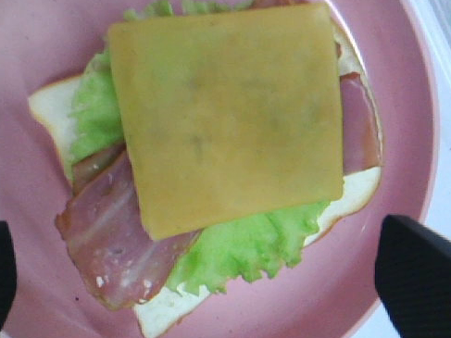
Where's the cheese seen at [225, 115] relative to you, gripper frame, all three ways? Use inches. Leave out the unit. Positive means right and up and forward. 0.5, 0.6, 2.5
